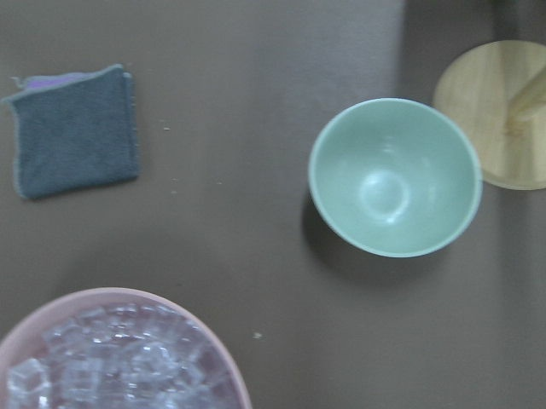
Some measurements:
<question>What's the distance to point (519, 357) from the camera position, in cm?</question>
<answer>33.2</answer>
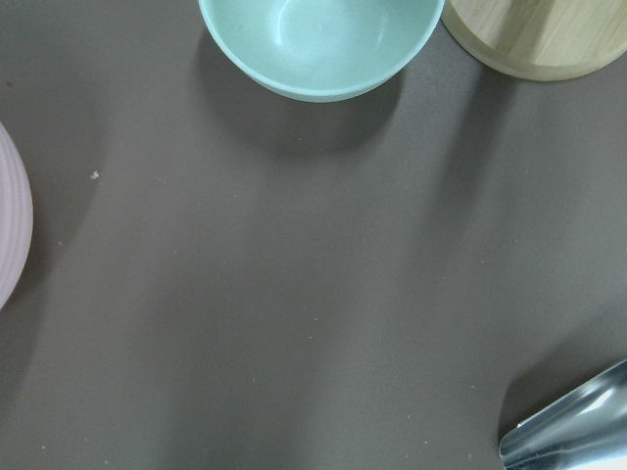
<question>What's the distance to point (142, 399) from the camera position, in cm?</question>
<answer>28.5</answer>
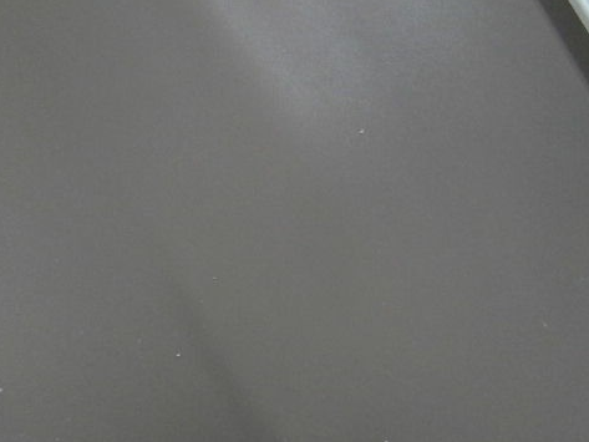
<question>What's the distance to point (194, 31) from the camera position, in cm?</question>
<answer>28.7</answer>
